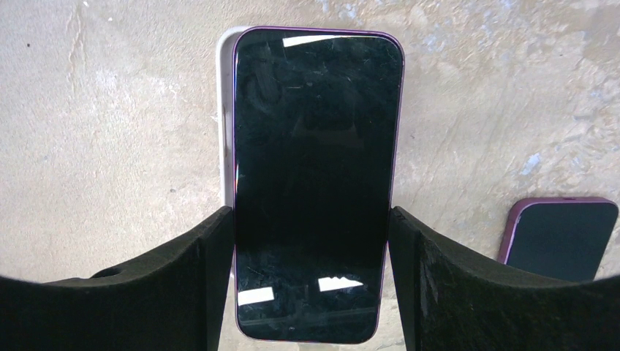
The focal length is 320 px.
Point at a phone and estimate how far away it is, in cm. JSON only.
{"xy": [317, 77], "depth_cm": 13.3}
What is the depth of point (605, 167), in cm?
20.1
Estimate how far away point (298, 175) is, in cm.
14.1
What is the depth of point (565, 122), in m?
0.188
